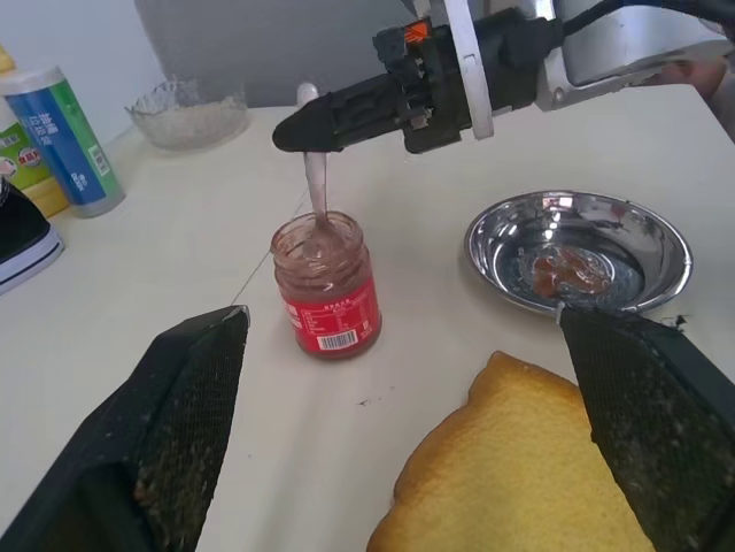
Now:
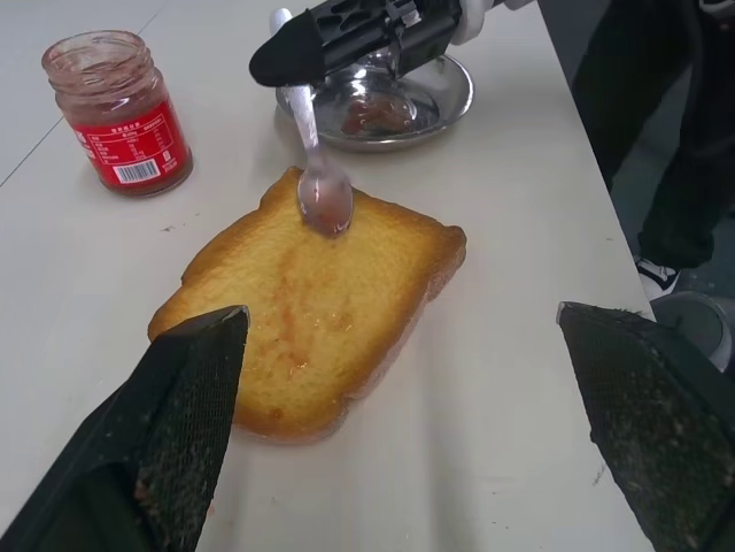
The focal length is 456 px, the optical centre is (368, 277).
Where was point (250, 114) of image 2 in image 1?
[434, 268]
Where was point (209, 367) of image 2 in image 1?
on the gripper
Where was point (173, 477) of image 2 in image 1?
on the gripper
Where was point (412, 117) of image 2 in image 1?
[611, 278]
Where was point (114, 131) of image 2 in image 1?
[326, 308]
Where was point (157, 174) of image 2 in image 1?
[355, 341]
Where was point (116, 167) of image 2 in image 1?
[320, 337]
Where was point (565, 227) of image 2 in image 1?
out of view
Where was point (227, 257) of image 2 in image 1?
[441, 466]
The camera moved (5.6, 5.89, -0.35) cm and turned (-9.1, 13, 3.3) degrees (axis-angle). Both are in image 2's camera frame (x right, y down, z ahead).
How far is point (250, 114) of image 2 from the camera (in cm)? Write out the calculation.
Match in image 1: (434, 268)
Lens distortion: small
Without the rotation = (434, 268) rotated by (9.1, -13, -3.3) degrees = (327, 194)
Parallax in y = 194 - 114 = 80 px
Pixels from centre = 194 - 277 = -83 px
Depth = (focal length * move down - pixels from centre * move ahead) / parallax = (456 * 5.89 - (-83) * (-0.35)) / 80 = (2685.84 - 29.05) / 80 = 2656.79 / 80 = 33.2 cm
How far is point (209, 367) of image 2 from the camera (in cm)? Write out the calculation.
Match in image 1: it moves with the camera, so can't triangulate
Depth ~ 7.9 cm
